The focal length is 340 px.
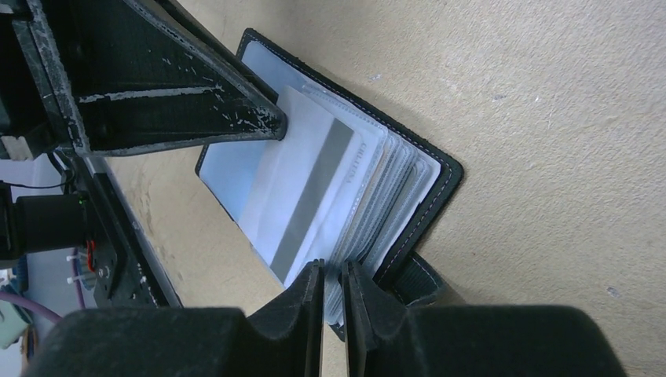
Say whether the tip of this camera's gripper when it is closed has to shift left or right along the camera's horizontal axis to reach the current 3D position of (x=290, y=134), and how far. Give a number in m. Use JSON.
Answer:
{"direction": "left", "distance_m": 0.020}

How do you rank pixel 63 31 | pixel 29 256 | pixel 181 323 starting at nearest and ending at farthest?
pixel 181 323, pixel 63 31, pixel 29 256

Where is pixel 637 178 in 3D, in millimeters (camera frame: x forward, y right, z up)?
(97, 86, 4)

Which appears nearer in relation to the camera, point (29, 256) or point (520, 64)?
point (520, 64)

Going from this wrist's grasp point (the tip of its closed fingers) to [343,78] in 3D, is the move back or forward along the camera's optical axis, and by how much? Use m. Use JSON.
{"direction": "forward", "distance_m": 0.019}

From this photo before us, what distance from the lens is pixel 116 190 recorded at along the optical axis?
0.379m

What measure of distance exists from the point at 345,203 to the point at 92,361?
11.1cm

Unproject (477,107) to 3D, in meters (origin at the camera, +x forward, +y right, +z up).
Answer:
(0.125, 0.051, 0.031)

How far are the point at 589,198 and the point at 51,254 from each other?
2.436 feet

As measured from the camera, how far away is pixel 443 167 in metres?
0.132

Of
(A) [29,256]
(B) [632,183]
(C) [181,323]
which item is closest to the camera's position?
(C) [181,323]

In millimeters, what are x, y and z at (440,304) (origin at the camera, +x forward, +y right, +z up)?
(138, 41, -45)

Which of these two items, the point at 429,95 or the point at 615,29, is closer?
the point at 615,29

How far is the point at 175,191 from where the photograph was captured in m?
0.285

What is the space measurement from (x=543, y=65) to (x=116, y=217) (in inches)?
15.63

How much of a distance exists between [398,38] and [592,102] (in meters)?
0.077

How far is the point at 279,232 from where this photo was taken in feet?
0.552

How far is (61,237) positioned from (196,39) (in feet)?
1.192

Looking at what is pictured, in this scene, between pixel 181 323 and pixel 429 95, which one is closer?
pixel 181 323

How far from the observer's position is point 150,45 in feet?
0.433

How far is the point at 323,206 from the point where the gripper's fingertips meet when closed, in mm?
30

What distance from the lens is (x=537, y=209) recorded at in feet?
0.375

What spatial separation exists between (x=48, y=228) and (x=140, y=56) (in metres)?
0.343

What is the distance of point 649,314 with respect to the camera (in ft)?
0.319

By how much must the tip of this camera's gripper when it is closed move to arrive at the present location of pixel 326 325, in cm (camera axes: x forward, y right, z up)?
(3.4, -0.4, -3.5)

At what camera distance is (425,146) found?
13.7cm

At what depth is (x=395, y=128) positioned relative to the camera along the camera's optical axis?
14.5cm
